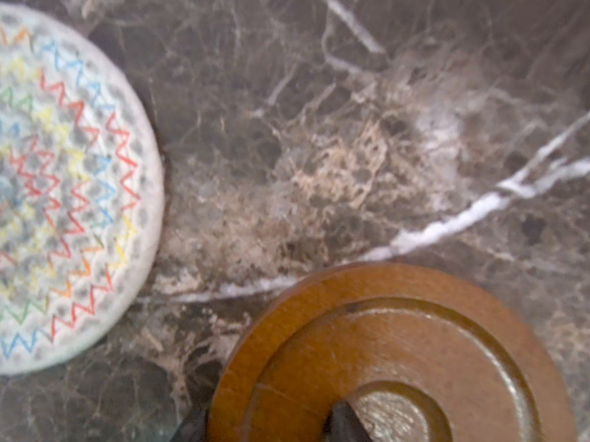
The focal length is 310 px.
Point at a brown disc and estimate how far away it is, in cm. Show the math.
Pixel: (390, 336)
Edges: (216, 391), (566, 391)
Size in pixels = 566 - 216 = 350 px
True size ~ 10.0 cm
Depth = focal length * true size / size in pixels = 310 * 10.0 / 350 = 8.9 cm
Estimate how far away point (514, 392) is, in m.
0.09
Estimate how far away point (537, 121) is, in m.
0.10
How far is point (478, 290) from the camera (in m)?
0.09
